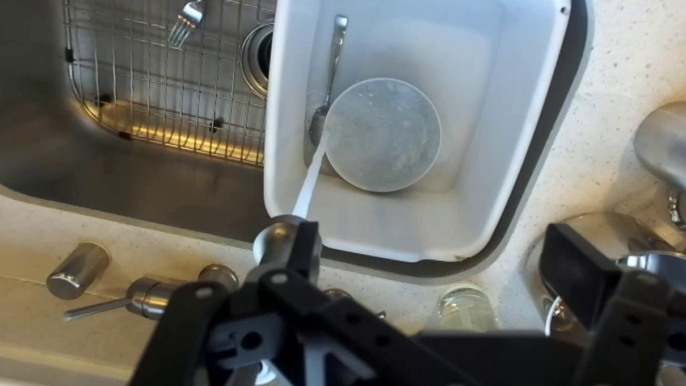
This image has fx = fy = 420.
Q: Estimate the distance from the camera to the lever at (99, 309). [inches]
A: 18.3 in
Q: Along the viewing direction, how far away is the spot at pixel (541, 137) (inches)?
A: 18.8 in
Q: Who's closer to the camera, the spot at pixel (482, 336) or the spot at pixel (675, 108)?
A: The spot at pixel (482, 336)
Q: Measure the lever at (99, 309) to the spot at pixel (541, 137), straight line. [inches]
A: 21.0 in
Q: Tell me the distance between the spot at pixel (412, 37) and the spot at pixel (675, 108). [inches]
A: 13.2 in
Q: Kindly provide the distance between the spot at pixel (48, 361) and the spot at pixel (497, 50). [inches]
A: 27.2 in
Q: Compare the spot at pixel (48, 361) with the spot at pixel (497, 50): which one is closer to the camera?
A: The spot at pixel (48, 361)
